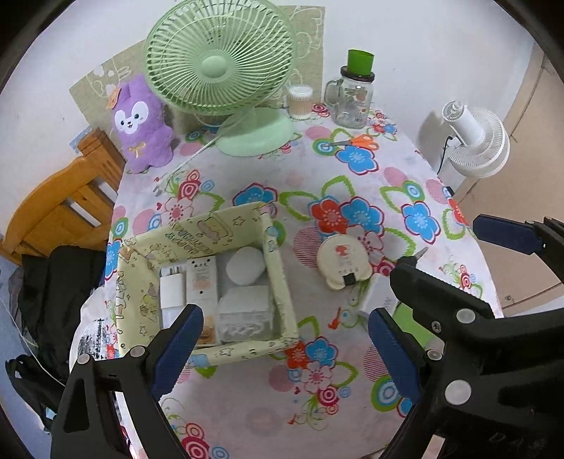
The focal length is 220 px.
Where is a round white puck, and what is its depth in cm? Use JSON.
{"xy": [246, 266], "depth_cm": 28.0}
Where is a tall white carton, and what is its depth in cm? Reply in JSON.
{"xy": [202, 282], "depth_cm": 27.0}
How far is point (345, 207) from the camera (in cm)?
34.2
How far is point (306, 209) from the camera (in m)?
0.34
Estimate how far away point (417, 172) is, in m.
0.37
